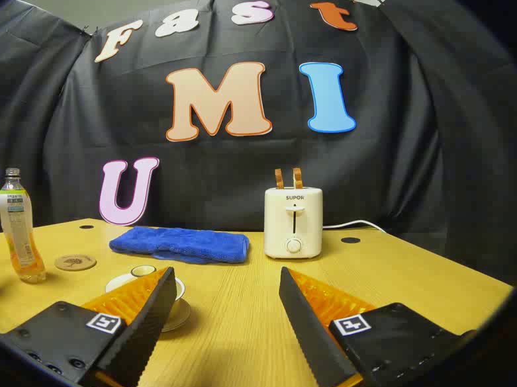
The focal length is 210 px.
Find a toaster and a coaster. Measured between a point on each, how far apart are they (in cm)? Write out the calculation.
Toaster: pixel (293, 222), depth ≈ 43.5 cm
Coaster: pixel (75, 262), depth ≈ 33.7 cm
Gap across the image ≈ 49.0 cm
Depth gap = 43.5 - 33.7 = 9.8 cm
Total distance = sqrt(gap across the image^2 + depth gap^2) = sqrt(49.0^2 + 9.8^2) = 50.0 cm
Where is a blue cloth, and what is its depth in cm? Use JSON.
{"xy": [180, 245], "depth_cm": 46.6}
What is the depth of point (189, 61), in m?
0.740
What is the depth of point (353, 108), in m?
0.632
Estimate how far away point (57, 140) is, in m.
0.797
